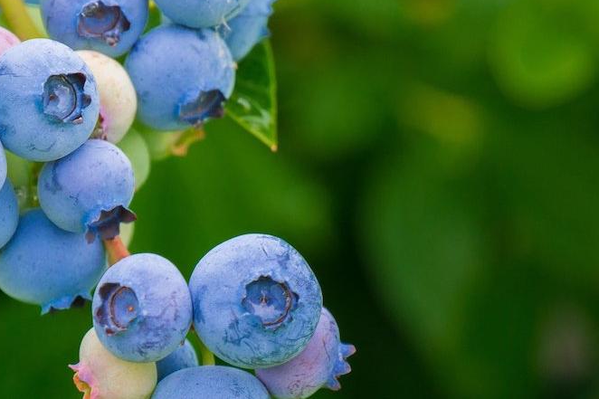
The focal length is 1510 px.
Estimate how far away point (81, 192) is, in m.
0.19
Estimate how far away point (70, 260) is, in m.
0.20
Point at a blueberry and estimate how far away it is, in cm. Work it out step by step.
Position in the image: (254, 301)
Endpoints: (228, 241), (281, 363)
Size in pixels = √((281 - 228)² + (363 - 241)²) = 133 px
Real size ≈ 1.6 cm
Depth = focal length × real size / size in pixels = 1510 × 1.6 / 133 = 18.2 cm
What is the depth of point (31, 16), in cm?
22.1
